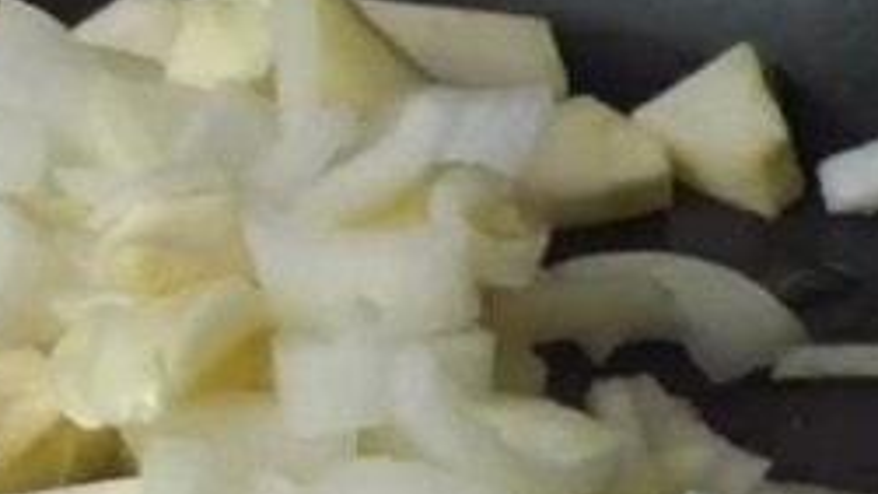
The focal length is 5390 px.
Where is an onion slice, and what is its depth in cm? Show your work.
Position in the image: (697, 310)
Opposite edges: (547, 271), (806, 341)
Span in the image = sqrt((806 - 547)**2 + (341 - 271)**2) = 268 px
Actual span ~ 3.4 cm
Depth = focal length * actual span / span in the image = 5390 * 3.4 / 268 = 68.4 cm
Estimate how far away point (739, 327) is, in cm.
68.0
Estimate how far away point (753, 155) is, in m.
0.703
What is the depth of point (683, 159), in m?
0.709
